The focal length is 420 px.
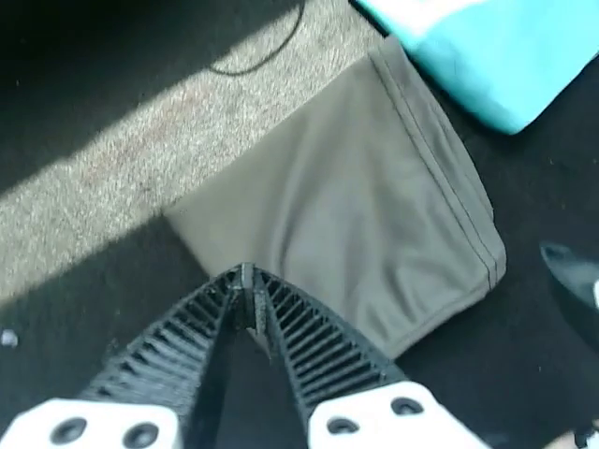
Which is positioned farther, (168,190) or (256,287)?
(168,190)

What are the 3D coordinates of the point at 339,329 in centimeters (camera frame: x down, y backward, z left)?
(2.7, -10.1, -1.2)

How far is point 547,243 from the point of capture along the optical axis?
28.4 centimetres

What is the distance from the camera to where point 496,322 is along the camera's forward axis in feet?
0.92

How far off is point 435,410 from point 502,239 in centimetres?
23.7

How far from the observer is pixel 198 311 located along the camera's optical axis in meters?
0.11

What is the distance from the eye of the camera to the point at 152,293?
27.3cm

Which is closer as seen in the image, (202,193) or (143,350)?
(143,350)

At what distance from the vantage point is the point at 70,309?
0.27m

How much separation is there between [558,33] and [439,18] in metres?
0.08

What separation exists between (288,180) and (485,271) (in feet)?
0.46

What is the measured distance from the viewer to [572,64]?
0.27 m

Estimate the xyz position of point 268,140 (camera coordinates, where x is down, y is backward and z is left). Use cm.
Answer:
(-5.1, -28.1, 1.4)

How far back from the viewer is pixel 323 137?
0.28m

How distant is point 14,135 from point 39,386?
162 millimetres

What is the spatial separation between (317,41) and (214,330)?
0.24 m

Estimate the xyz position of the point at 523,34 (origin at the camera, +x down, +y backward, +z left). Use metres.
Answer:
(-0.116, -0.270, -0.149)

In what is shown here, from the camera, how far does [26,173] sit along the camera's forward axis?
279 millimetres

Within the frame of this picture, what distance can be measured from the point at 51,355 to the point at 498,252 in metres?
0.29

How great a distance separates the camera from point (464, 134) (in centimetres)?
28.4

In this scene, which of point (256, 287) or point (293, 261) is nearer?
point (256, 287)
